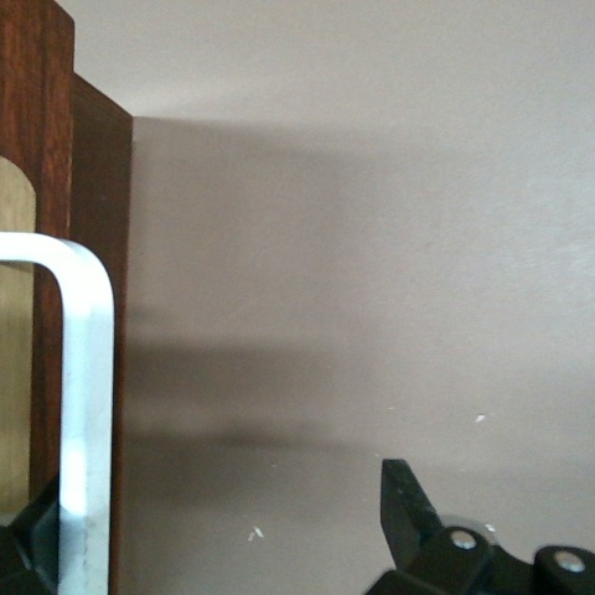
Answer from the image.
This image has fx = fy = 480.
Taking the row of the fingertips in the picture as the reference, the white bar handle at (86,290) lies above it.
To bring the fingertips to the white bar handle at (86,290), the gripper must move 3.5 centimetres left, 6.9 centimetres up and 4.0 centimetres back.
